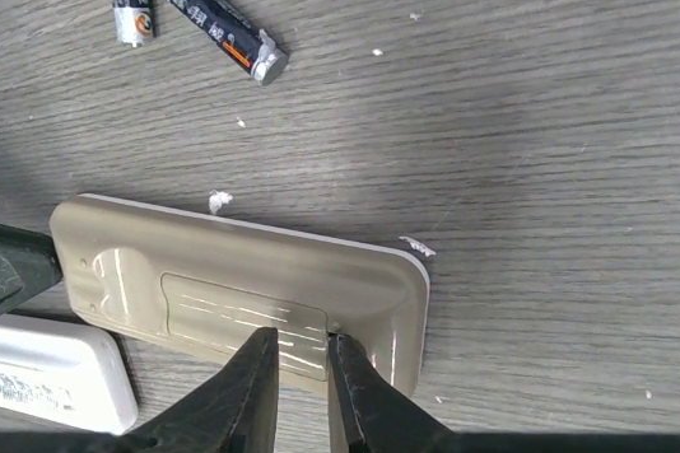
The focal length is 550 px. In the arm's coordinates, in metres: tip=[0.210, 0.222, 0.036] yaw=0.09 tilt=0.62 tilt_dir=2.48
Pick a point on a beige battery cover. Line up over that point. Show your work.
Beige battery cover: pixel (182, 279)
Spot straight below the gripper: (310, 336)
Error right in the image ≈ -0.043 m
Error up in the image ≈ 0.008 m
Image right, in the arm's axes = (cos(yaw), sin(yaw)) = (cos(0.09), sin(0.09)) = (0.996, 0.090)
Image up, in the arm's axes = (-sin(yaw), cos(yaw)) = (-0.090, 0.996)
Move = error right * image right + error up * image up = -0.043 * (0.996, 0.090) + 0.008 * (-0.090, 0.996) = (-0.044, 0.004) m
Target = tip + move = (0.210, 0.222) + (-0.044, 0.004) = (0.166, 0.226) m
Distance to move = sqrt((-0.044)^2 + 0.004^2) = 0.044 m
Already lined up (within 0.02 m)? 0.044 >= 0.02, so no
